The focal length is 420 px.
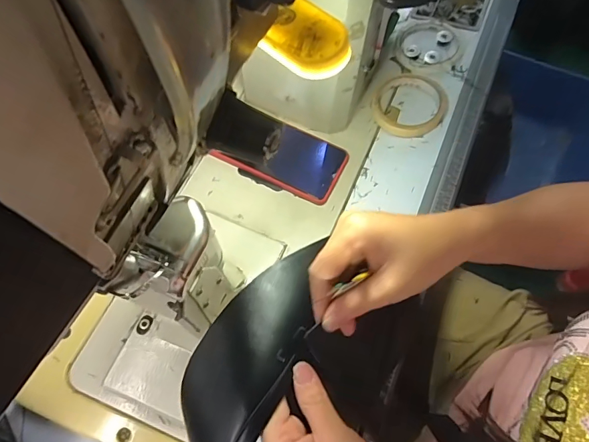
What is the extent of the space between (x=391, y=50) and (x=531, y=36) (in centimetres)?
130.5

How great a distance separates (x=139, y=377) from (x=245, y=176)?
239 millimetres

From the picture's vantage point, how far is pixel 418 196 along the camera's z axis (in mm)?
487

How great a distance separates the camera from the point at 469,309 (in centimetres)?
54.4

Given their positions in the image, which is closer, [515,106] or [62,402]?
[62,402]

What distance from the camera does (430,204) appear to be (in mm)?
488

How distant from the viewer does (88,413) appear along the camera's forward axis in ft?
1.327

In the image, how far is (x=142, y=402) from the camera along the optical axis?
39.9cm

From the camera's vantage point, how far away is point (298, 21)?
0.712 ft

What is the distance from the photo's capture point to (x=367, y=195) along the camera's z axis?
49.2 cm

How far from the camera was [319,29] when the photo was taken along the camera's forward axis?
0.696 ft

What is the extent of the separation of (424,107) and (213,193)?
297mm

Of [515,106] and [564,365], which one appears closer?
[564,365]

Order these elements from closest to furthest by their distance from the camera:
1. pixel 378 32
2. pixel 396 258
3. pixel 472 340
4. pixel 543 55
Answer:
pixel 396 258 → pixel 378 32 → pixel 472 340 → pixel 543 55

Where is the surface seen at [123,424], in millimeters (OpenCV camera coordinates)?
(-158, 189, 400)

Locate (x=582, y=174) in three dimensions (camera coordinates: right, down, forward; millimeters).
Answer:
(958, -155, 1352)

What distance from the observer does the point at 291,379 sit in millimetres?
278

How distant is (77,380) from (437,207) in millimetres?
419

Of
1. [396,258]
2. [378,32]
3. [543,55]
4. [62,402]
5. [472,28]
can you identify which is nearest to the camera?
[396,258]

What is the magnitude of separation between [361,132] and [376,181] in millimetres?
71

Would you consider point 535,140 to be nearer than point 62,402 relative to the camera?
No

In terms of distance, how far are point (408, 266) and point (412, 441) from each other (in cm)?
36.0

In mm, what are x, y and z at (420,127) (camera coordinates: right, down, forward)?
(155, -114, 508)
